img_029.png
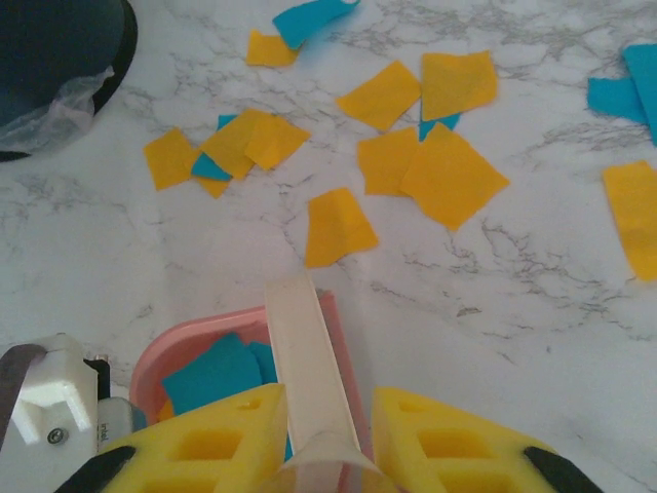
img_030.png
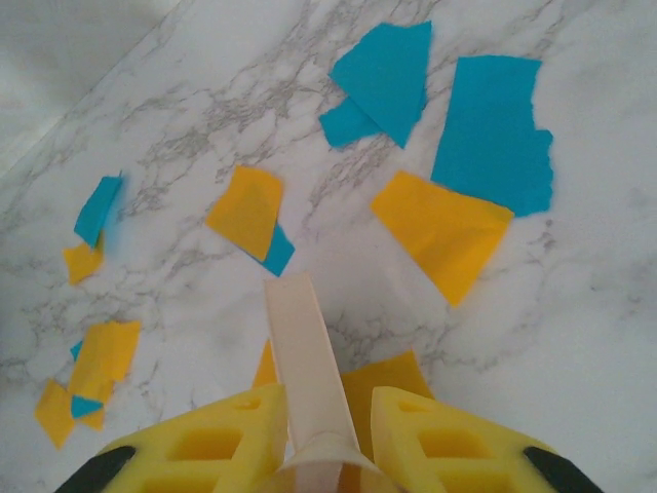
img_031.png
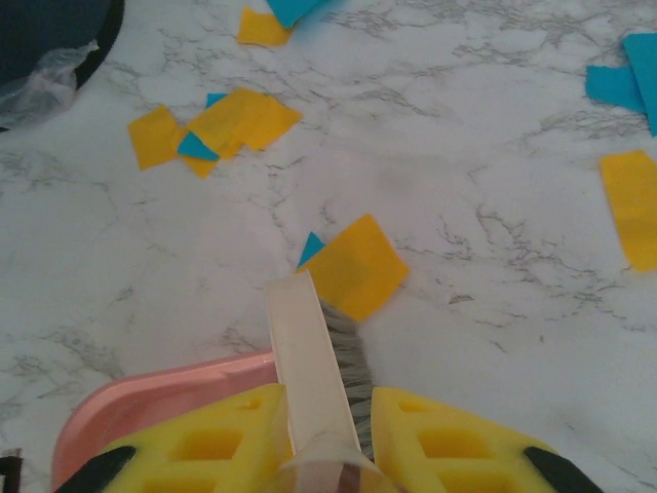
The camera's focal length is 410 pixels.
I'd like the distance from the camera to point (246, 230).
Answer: approximately 28.3 cm
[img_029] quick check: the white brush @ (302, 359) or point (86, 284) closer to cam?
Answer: the white brush @ (302, 359)
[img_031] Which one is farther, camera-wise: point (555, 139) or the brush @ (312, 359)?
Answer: point (555, 139)
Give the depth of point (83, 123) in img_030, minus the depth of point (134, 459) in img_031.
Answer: 35.5 cm
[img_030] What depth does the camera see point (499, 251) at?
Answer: approximately 20.2 cm
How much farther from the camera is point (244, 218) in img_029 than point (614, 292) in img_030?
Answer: 12.9 cm
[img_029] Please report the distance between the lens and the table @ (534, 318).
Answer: approximately 24.0 cm
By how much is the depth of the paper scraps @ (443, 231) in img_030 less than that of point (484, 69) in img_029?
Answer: 9.1 cm
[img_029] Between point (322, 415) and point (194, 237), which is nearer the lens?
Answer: point (322, 415)
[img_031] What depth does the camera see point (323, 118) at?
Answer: approximately 30.5 cm
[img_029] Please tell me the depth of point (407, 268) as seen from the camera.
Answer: approximately 26.7 cm
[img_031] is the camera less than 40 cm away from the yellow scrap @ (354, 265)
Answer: yes
